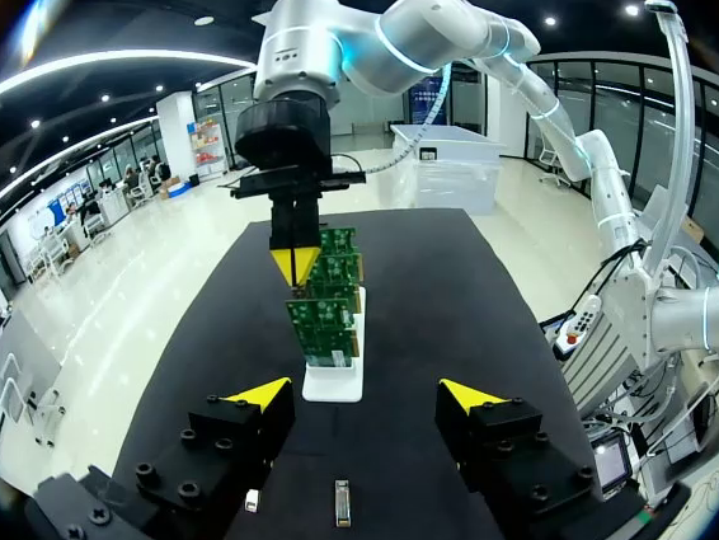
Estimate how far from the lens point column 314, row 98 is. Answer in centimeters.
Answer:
The depth is 21.5 centimeters.
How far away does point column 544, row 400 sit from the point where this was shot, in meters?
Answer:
Somewhere near 0.268 meters.
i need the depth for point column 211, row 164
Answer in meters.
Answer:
Depth: 5.022 meters.
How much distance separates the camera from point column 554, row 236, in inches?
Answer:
The depth is 84.3 inches.
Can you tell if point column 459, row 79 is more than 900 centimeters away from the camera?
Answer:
no
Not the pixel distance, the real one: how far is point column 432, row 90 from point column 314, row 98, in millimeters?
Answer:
Close to 5002 millimeters.
